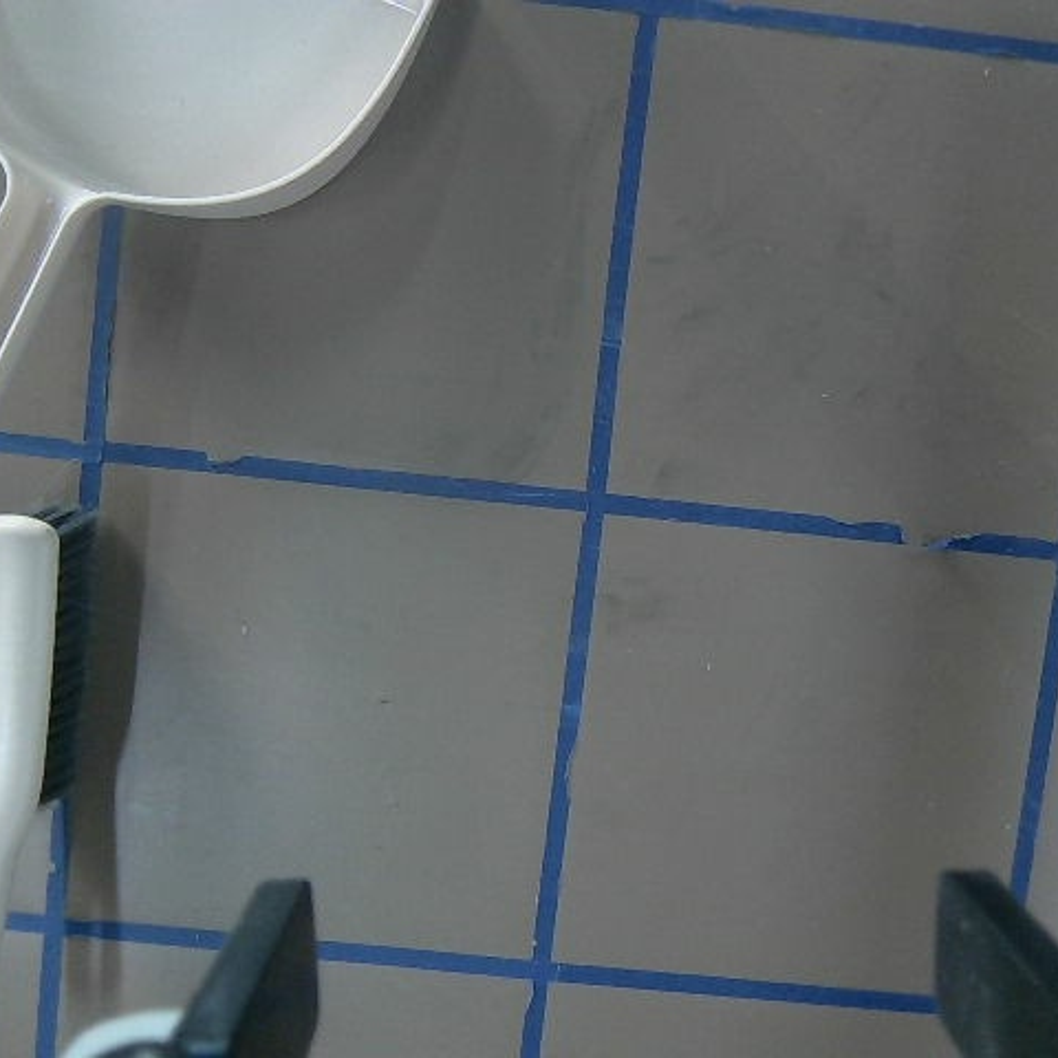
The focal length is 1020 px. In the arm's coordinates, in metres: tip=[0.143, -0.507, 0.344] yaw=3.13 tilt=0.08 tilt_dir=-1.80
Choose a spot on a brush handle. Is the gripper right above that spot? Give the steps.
Brush handle: pixel (14, 560)
Where the gripper would land: (560, 638)
Error right in the picture ≈ -0.238 m
Error up in the picture ≈ 0.045 m
Picture right, in the arm's axes = (cos(yaw), sin(yaw)) = (cos(3.13), sin(3.13)) = (-1.000, 0.012)
Picture up, in the arm's axes = (-sin(yaw), cos(yaw)) = (-0.012, -1.000)
Move = error right · picture right + error up · picture up = -0.238 · (-1.000, 0.012) + 0.045 · (-0.012, -1.000) = (0.237, -0.048) m
Target = tip + move = (0.143, -0.507) + (0.237, -0.048) = (0.380, -0.555) m
Distance to move = √(0.237² + (-0.048)²) = 0.242 m
Lined up (within 0.02 m)? 0.242 ≥ 0.02, so no
